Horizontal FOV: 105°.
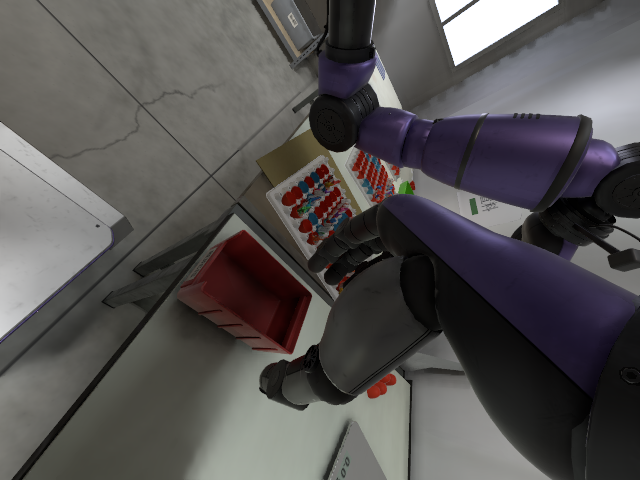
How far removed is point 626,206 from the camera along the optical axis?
325mm

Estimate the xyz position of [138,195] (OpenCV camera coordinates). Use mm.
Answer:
(-740, -181, 1005)

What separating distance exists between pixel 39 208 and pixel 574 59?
2.507 meters

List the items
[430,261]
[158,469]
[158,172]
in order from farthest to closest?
[158,172]
[158,469]
[430,261]

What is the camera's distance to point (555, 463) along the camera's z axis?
0.073 m

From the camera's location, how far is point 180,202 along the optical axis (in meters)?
1.133

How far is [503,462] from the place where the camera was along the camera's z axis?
54.3 cm

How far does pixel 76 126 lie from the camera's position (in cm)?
90.3

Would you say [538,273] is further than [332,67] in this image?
No

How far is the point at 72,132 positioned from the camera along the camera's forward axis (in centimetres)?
89.0

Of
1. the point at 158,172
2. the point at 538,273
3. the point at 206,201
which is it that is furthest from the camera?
the point at 206,201

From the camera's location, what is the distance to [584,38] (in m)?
1.590

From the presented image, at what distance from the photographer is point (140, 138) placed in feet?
3.499

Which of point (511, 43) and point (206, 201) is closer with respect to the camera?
point (206, 201)

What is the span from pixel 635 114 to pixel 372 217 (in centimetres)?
145.5

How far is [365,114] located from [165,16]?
1563 mm

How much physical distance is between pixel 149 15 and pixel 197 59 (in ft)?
0.828

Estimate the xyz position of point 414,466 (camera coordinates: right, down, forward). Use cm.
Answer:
(24.3, 58.2, 63.4)

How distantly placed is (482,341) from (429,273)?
3.9 centimetres

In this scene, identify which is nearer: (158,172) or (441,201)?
(158,172)

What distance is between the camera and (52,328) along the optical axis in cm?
73.6

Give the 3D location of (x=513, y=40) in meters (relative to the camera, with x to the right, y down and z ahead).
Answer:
(1.599, -1.648, 2.038)

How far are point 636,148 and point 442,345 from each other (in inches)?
25.78
